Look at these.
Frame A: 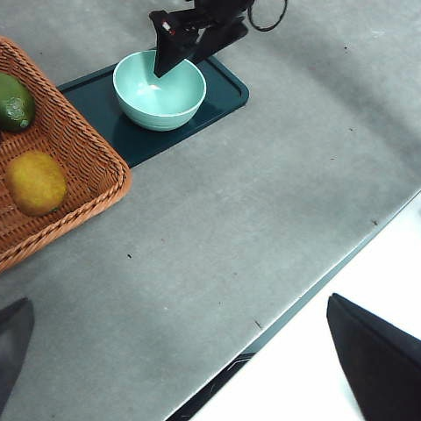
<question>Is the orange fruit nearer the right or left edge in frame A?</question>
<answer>left</answer>
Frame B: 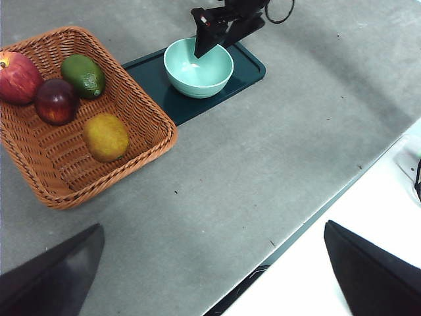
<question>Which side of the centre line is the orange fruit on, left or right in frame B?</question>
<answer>left</answer>
